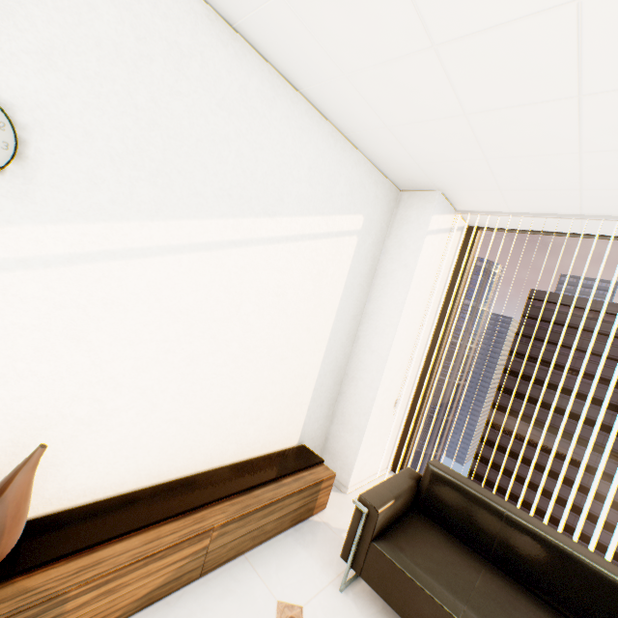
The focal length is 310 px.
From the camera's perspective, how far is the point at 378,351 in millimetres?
2998

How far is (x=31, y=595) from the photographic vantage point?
1.22m

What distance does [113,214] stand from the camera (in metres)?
1.44

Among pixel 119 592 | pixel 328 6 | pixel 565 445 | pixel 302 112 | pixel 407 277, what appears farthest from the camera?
pixel 565 445

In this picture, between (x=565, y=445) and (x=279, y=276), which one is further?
(x=565, y=445)

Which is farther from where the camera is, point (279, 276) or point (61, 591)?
point (279, 276)

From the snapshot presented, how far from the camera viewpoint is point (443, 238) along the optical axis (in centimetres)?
315

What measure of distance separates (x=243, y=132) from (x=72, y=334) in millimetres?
1396

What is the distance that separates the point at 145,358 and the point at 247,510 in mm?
1166

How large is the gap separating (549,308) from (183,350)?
59.8 metres

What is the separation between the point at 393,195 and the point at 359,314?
1.21 metres

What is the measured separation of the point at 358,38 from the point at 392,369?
2.54 meters

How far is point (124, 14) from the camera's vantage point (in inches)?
50.9

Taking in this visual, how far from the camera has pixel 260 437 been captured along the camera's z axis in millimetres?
2541

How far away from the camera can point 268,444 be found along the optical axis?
104 inches

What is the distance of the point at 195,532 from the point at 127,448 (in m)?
0.60

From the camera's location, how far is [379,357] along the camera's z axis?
2.98 metres

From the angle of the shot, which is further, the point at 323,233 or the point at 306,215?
the point at 323,233

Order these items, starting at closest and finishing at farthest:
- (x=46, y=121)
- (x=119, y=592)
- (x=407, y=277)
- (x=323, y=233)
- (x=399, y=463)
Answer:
(x=46, y=121), (x=119, y=592), (x=323, y=233), (x=407, y=277), (x=399, y=463)

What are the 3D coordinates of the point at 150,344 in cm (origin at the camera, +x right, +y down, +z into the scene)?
(-88, 20, 171)

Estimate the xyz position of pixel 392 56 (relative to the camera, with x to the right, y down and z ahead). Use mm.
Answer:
(403, -1217, 1489)

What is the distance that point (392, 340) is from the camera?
292cm

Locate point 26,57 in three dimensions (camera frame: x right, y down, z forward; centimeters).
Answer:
(-104, -92, 113)
